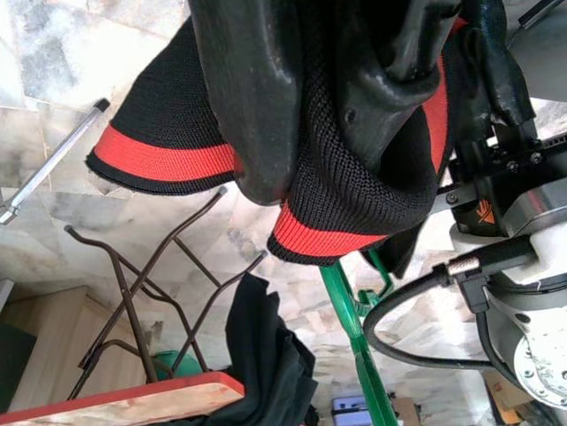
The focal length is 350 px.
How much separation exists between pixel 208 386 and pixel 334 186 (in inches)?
27.27

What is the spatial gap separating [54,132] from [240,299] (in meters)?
0.715

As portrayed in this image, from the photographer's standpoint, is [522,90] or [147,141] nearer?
[147,141]

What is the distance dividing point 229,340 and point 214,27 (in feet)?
2.749

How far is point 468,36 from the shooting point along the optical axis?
0.210 m

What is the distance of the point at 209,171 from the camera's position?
0.265ft

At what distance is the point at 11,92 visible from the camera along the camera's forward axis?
2.948 feet

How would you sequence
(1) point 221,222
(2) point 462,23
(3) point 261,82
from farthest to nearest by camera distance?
1. (1) point 221,222
2. (2) point 462,23
3. (3) point 261,82

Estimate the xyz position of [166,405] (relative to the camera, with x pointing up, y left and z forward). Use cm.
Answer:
(-38.0, 24.0, 71.2)

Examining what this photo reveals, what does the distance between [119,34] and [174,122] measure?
922 millimetres

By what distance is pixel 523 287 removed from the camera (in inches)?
7.64

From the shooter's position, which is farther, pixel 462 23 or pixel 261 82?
pixel 462 23

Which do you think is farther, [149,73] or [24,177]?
[24,177]

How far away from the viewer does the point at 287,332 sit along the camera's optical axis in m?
0.823

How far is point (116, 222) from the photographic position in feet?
4.152

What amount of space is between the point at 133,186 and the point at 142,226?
1.289 m

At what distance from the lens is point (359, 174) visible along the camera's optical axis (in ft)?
0.205

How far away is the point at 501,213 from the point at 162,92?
8.06 inches

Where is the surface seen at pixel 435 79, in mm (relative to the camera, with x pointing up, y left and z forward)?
(26, -28, 65)

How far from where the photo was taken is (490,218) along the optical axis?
22.0 centimetres

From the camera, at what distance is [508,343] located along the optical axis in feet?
0.726

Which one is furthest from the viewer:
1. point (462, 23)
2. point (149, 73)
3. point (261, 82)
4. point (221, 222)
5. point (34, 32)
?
point (221, 222)

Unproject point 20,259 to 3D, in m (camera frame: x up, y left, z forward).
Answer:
(-0.159, 1.044, 1.379)
